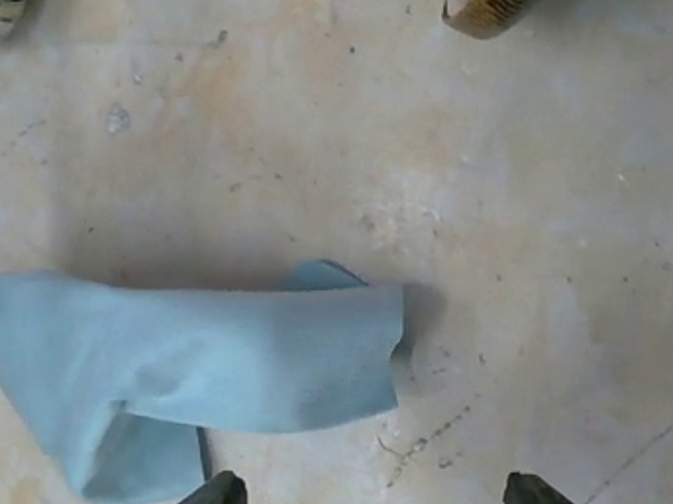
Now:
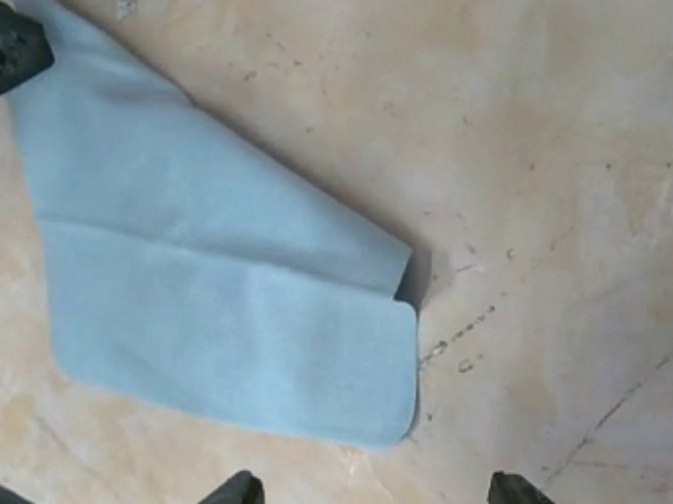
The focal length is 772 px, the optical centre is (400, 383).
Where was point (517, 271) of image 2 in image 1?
[489, 374]
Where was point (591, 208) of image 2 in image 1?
[555, 318]
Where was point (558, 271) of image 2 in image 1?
[527, 375]
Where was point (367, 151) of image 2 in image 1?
[346, 260]
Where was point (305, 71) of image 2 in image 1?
[285, 184]
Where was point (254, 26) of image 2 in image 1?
[237, 142]
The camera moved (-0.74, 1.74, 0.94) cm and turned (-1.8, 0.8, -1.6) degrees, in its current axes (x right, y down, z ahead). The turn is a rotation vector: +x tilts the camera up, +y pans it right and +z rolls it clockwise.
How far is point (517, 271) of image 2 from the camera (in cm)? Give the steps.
In image 1: (489, 374)
Lens distortion: small
Without the rotation = (489, 374) rotated by (1.8, -0.8, 1.6) degrees = (479, 352)
Parallax in y = 352 - 271 = 81 px
Pixels from centre = 352 - 383 = -31 px
Depth = (focal length * move down - pixels from centre * move ahead) / parallax = (772 * 1.74 - (-31) * 0.94) / 81 = (1343.28 - (-29.14)) / 81 = 1372.42 / 81 = 16.9 cm
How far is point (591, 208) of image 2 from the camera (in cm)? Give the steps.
In image 1: (555, 318)
Lens distortion: small
Without the rotation = (555, 318) rotated by (1.8, -0.8, 1.6) degrees = (546, 298)
Parallax in y = 298 - 208 = 90 px
Pixels from centre = 298 - 383 = -85 px
Depth = (focal length * move down - pixels from centre * move ahead) / parallax = (772 * 1.74 - (-85) * 0.94) / 90 = (1343.28 - (-79.9)) / 90 = 1423.18 / 90 = 15.8 cm
